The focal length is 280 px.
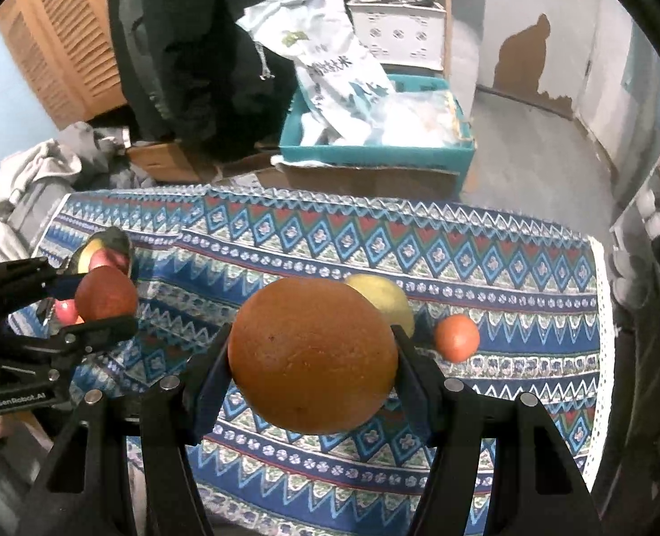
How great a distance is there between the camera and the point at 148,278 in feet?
1.10

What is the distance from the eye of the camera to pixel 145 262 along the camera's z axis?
1.174ft

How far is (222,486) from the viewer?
0.20m

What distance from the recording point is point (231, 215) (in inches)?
13.89

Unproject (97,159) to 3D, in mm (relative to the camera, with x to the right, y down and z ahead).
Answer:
(-791, -371, 642)

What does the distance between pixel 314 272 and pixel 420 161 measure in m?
0.28

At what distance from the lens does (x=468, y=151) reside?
398 mm

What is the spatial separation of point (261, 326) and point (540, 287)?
13.13 inches

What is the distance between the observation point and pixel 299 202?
0.34m

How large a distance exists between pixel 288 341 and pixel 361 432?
0.698 ft

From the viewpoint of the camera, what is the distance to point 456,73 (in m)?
0.74

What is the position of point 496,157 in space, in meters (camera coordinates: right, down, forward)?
(0.647, -0.414, 0.866)

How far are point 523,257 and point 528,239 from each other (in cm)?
2.5

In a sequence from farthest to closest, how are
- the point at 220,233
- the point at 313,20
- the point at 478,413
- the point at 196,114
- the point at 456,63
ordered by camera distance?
the point at 456,63
the point at 196,114
the point at 313,20
the point at 220,233
the point at 478,413

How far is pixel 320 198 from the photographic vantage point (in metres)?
0.34

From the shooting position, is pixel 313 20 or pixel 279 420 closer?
pixel 279 420

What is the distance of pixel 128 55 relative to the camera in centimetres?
37.0

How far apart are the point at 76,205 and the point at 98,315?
1.911 feet

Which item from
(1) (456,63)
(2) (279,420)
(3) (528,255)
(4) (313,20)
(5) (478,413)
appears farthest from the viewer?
(1) (456,63)

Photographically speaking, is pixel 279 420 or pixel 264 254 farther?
pixel 264 254

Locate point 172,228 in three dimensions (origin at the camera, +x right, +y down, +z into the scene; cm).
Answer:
(-23.9, -6.0, 37.2)

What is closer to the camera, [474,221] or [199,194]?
[474,221]

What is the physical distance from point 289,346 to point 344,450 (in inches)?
8.40
